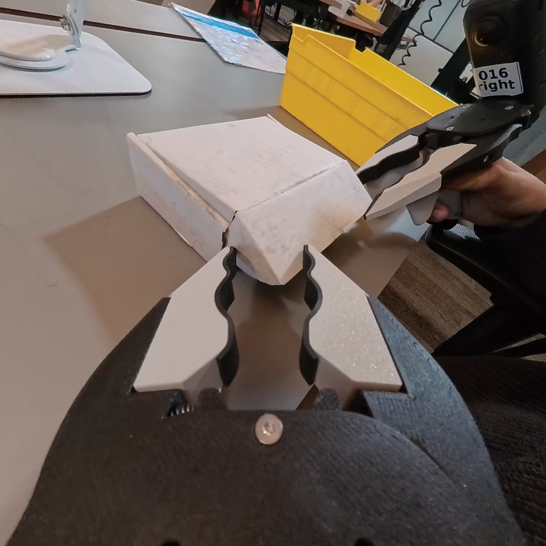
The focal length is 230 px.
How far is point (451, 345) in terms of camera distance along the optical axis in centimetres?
38.7

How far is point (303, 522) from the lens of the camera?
0.126 ft

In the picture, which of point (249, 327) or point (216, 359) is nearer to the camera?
point (216, 359)

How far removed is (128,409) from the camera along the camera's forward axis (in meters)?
0.06

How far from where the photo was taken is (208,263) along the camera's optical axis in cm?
11.5

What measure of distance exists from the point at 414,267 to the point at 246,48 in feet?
4.94

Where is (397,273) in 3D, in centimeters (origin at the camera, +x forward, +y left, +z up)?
(144.9, -78.7, -0.1)

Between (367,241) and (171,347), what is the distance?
25.5 cm

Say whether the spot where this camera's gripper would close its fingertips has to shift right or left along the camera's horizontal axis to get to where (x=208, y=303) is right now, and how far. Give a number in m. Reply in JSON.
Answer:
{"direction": "left", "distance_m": 0.026}

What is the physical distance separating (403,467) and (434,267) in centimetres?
192.7

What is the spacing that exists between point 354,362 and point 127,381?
2.55 inches

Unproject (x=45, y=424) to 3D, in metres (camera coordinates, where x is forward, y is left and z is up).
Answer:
(0.109, 0.108, -0.072)

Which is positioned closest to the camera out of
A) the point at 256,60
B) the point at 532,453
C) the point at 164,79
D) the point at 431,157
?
the point at 532,453

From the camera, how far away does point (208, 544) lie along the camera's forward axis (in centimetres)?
3.7

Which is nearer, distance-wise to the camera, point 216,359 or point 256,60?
point 216,359

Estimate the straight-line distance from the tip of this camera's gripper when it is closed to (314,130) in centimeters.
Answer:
34.8

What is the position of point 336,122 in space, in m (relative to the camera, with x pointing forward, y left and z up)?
(0.369, -0.102, 0.242)

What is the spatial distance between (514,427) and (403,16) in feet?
12.87

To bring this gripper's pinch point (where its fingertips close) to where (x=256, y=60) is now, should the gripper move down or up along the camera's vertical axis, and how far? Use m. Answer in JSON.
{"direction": "up", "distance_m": 0.476}

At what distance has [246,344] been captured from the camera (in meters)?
0.16

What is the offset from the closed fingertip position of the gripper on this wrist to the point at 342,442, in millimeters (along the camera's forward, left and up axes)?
(-104, -15, -50)

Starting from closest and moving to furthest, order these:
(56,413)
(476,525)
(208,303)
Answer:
1. (476,525)
2. (208,303)
3. (56,413)

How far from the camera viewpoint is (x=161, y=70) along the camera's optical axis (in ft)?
1.15

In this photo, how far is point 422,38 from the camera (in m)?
4.68

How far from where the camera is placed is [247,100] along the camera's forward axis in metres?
0.39

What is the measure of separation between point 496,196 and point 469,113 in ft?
0.28

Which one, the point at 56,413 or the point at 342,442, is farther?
the point at 56,413
